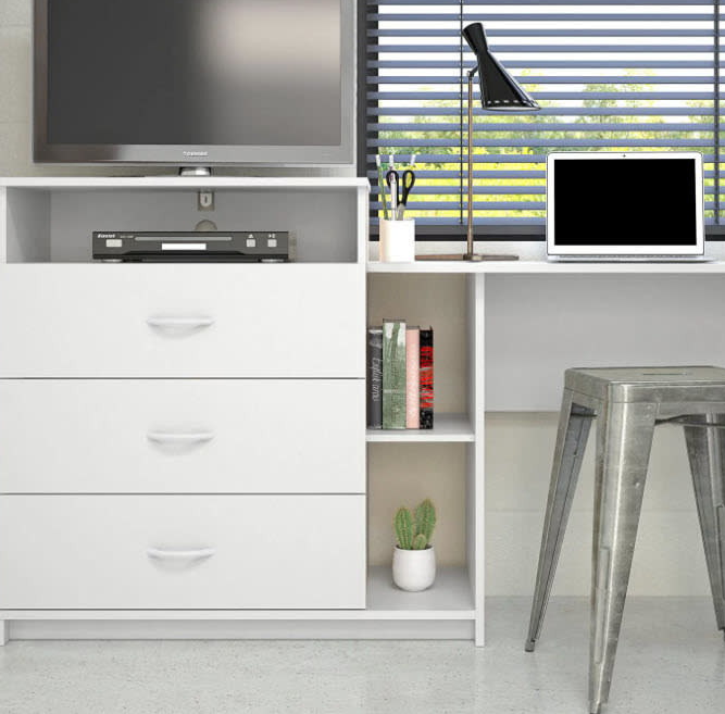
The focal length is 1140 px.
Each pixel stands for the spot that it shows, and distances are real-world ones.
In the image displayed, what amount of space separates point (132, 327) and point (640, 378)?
107 cm

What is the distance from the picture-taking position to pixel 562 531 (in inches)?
95.2

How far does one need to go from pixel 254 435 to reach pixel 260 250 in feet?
1.33

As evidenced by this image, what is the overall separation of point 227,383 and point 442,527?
78 centimetres

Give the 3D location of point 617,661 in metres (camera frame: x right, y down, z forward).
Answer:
(0.54, 0.64, 2.40)

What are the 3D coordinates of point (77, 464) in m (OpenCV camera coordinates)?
(-0.62, 0.23, 2.47)

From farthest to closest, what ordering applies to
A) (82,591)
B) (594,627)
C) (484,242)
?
1. (484,242)
2. (82,591)
3. (594,627)

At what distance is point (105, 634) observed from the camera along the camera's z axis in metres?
2.54

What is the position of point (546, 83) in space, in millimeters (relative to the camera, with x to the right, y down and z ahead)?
(480, -716, 2950)

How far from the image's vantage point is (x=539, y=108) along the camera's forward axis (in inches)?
107

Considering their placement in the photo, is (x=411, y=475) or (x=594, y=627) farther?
(x=411, y=475)

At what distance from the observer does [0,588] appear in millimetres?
2488

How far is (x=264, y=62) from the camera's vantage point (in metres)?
2.67

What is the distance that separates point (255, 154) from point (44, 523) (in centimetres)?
96

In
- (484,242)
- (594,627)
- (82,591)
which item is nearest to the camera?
(594,627)

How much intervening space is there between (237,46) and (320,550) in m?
1.18

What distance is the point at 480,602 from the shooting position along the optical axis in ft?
8.15

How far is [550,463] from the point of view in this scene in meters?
2.93

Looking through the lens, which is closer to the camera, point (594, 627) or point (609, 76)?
point (594, 627)

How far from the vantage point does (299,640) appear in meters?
2.54

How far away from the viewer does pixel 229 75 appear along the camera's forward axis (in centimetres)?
267

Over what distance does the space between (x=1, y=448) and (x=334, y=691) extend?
89cm
